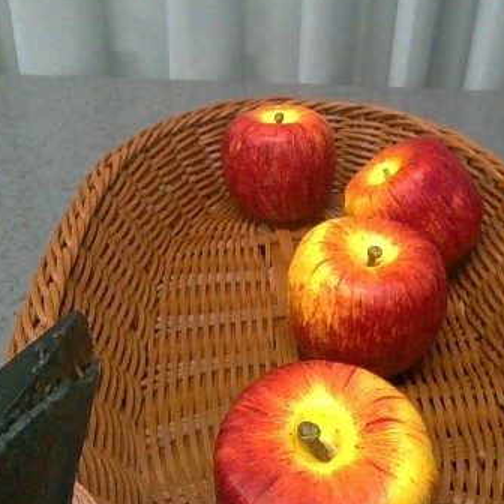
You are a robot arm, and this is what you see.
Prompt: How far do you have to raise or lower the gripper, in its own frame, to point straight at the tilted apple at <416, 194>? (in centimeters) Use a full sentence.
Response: The gripper's vertical error to the tilted apple at <416, 194>, expressed in its own frame, is 7.7 centimeters down.

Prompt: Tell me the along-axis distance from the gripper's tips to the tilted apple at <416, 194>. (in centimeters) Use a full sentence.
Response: Moving straight along its axis, the tool tip reaches the level of the tilted apple at <416, 194> after 17.4 centimeters.

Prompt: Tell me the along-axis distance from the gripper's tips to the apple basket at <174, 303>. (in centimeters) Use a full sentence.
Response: Moving straight along its axis, the tool tip reaches the level of the apple basket at <174, 303> after 16.8 centimeters.

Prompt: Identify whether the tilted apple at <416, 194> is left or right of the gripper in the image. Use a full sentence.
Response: In this image, the tilted apple at <416, 194> sits on the gripper's right.

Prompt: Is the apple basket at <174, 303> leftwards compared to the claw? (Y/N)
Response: Y

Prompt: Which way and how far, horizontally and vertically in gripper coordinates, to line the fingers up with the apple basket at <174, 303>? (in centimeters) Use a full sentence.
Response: Aligning the claw with the apple basket at <174, 303> in the end effector's frame takes 6.3 centimeters left and 14.0 centimeters down.

